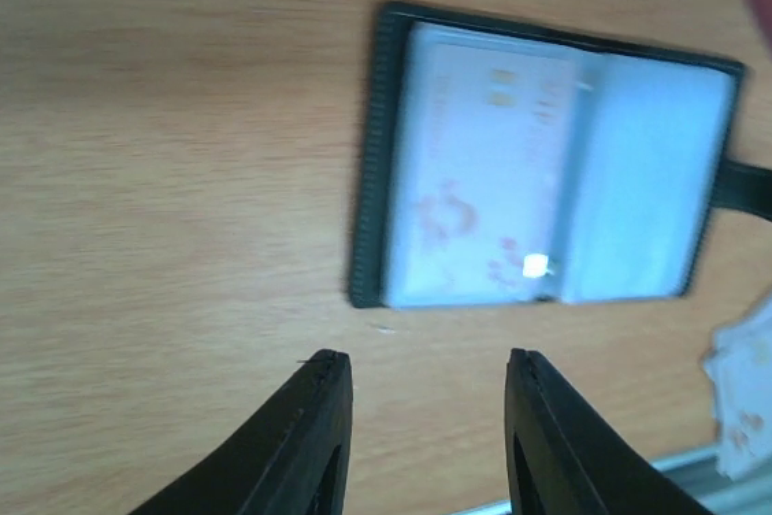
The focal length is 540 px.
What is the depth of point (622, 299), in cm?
22.5
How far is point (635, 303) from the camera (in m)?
0.237
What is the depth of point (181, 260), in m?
0.171
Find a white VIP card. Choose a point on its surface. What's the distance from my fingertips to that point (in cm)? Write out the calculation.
Where the fingertips would meet: pixel (429, 379), depth ≈ 9.5 cm
White VIP card: pixel (489, 100), depth ≈ 17.9 cm
Ahead = object depth - fingertip depth = 17.9 - 9.5 = 8.4 cm
Right of the fingertips ≈ 2.1 cm
Down from the fingertips ≈ -6.3 cm
Straight-line distance = sqrt(ahead^2 + right^2 + down^2) = sqrt(8.4^2 + 2.1^2 + (-6.3)^2) = 10.7 cm
